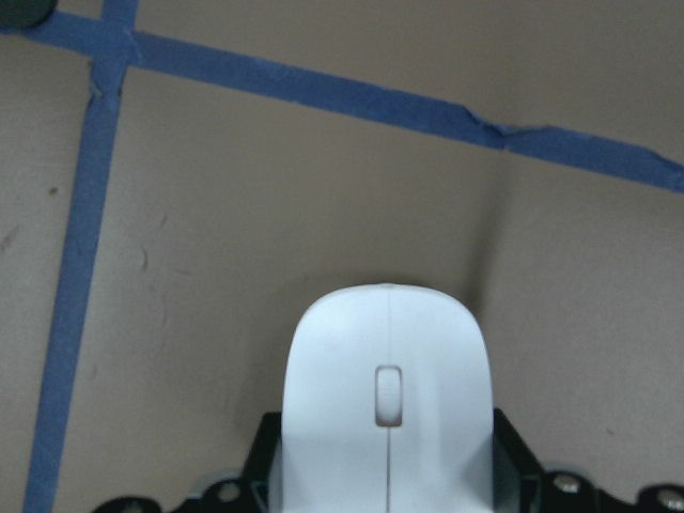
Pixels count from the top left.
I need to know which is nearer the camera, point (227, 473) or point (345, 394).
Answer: Point (345, 394) is in front.
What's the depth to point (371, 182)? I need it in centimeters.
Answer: 14.7 cm, roughly.
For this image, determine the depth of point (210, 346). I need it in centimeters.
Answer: Point (210, 346) sits about 15.5 cm away.
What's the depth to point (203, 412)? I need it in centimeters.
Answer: It's 15.8 cm away.
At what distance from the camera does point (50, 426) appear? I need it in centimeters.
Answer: 16.1 cm or so.
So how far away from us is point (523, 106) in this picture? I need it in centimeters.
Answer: 14.3 cm from the camera.
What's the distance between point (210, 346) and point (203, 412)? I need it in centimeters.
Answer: roughly 2.2 cm
